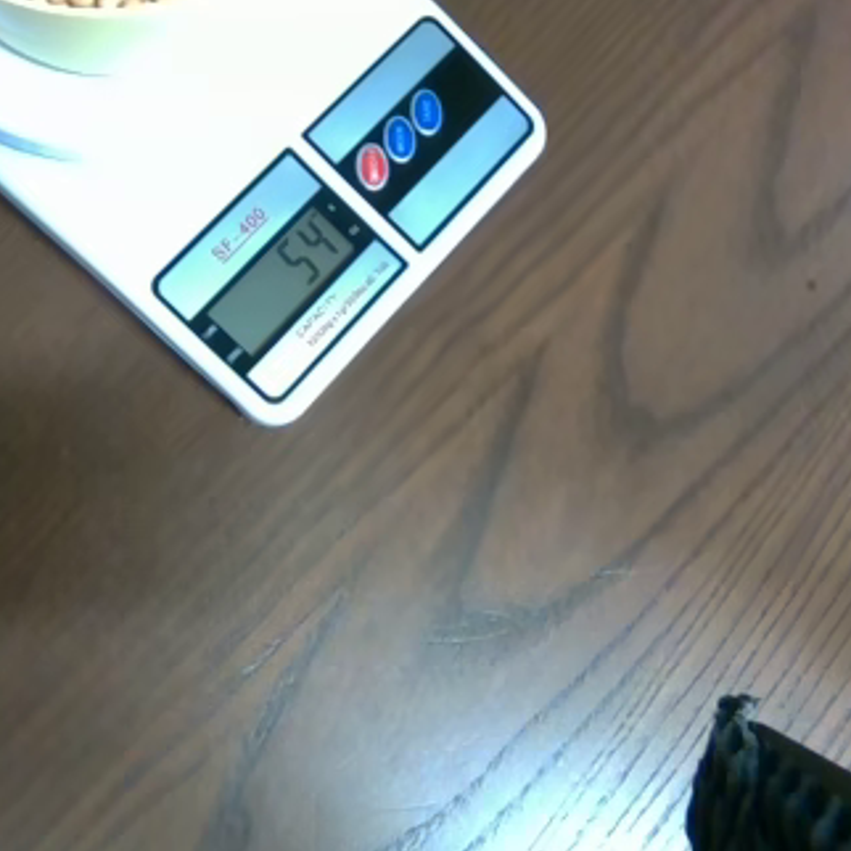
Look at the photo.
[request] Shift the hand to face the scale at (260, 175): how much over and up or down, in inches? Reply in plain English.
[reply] Getting the TCP in line with the scale at (260, 175) takes 0.5 in to the left and 1.4 in up.
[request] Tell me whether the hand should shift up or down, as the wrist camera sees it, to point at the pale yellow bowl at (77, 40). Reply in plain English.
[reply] Going by the hand-eye camera, the hand must shift toward the pale yellow bowl at (77, 40) up.
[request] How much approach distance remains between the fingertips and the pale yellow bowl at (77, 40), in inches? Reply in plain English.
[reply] Along the gripper's pointing direction, the pale yellow bowl at (77, 40) lies ahead of the fingertips by 7.6 in.
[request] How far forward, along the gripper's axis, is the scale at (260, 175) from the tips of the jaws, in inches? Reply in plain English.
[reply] Projected onto the approach axis, the distance from the fingertips to the scale at (260, 175) comes to 8.7 in.
